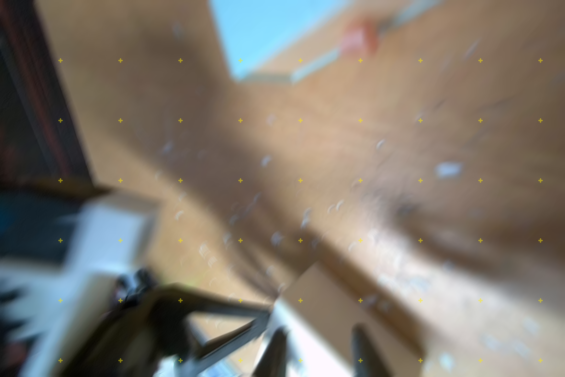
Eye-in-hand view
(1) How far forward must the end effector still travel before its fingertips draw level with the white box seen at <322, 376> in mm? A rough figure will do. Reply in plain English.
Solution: 11 millimetres in the pointing direction.
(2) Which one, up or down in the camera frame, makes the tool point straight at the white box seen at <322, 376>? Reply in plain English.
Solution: That's a move down.
